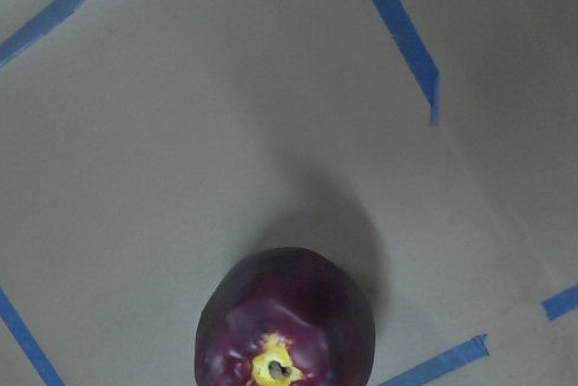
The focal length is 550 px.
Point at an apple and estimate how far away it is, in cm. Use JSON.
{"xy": [286, 337], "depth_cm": 19.5}
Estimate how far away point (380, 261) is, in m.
0.26
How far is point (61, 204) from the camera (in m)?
0.28
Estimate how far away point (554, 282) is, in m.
0.25
